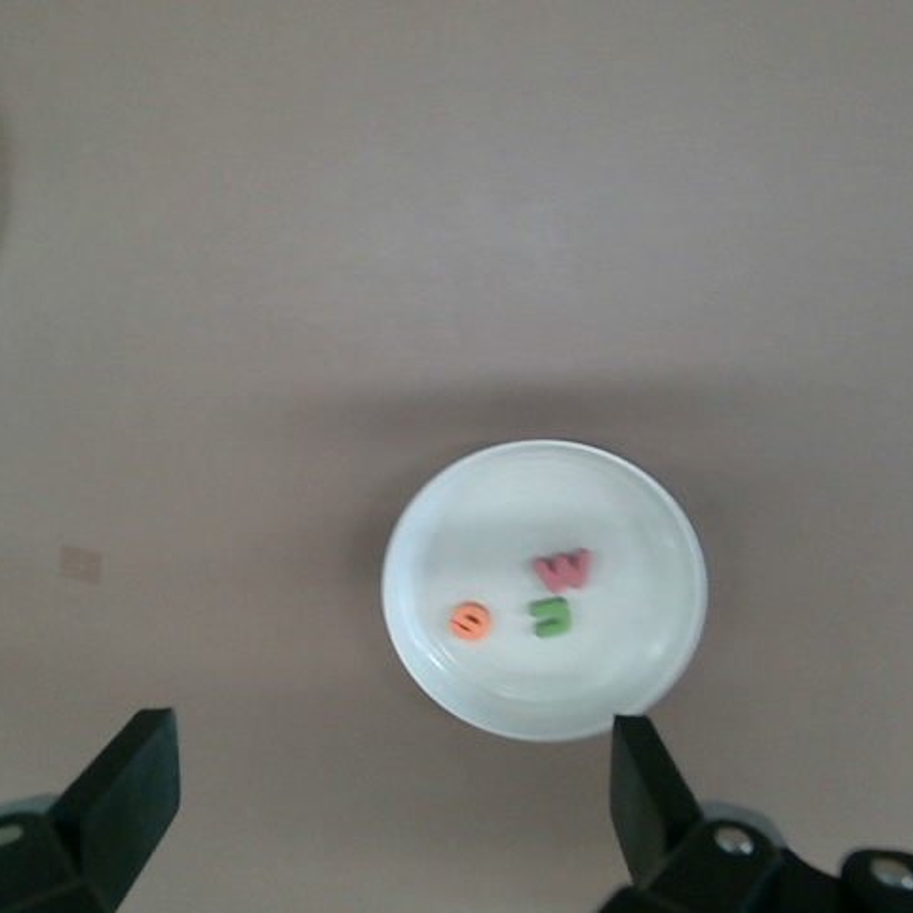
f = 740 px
Q1. Distance the end effector must still advance to come level with the plate at pixel (636, 552)? Tell me briefly.
A1. Looks like 29.7 centimeters.

Q2. Sideways, where's the plate at pixel (636, 552) compared to the fingertips? Tell me briefly.
A2. Probably 13.1 centimeters to the right.

